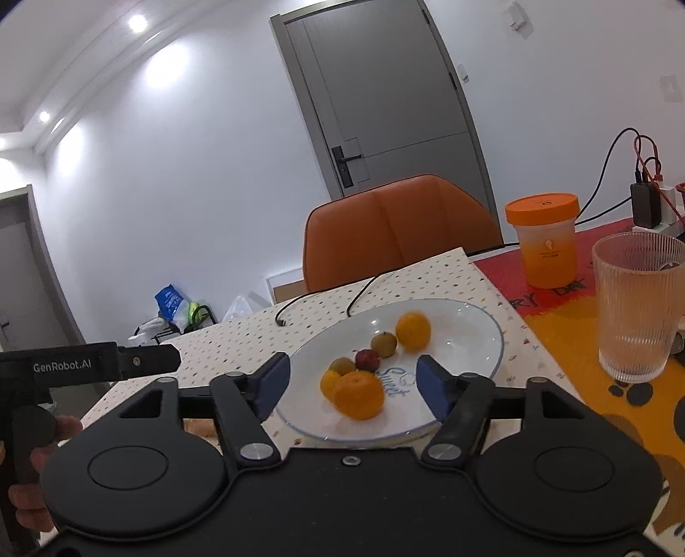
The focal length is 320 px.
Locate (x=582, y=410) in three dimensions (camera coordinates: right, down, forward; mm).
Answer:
(61, 33, 64)

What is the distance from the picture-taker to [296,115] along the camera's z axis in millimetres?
1588

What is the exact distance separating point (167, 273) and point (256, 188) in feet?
2.905

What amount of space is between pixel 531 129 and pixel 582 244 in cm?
79.1

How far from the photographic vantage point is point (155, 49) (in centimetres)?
141.5

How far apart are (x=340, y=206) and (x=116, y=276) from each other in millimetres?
2184

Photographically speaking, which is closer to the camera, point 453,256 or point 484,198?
point 453,256

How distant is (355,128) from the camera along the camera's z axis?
5.216 feet

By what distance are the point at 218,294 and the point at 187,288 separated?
25.3 centimetres

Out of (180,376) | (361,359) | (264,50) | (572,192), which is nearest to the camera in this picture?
(361,359)

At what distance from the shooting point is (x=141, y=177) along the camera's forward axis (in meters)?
1.741

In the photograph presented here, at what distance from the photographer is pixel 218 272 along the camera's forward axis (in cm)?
191.4

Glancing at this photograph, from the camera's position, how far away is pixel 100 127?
5.290 feet

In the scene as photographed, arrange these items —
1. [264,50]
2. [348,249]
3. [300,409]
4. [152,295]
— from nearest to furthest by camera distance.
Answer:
1. [300,409]
2. [348,249]
3. [264,50]
4. [152,295]

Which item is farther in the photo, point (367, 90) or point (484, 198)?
point (484, 198)

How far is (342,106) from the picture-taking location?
155.3cm

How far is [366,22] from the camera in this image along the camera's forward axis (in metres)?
1.367

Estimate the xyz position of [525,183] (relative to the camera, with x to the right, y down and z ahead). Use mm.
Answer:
(754, -440, 1201)

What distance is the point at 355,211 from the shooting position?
74.7 centimetres

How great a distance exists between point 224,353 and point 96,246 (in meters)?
2.355

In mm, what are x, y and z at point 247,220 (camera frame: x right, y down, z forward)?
(-619, -375, 1802)

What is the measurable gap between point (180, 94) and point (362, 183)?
1.327 m

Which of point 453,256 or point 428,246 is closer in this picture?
point 453,256
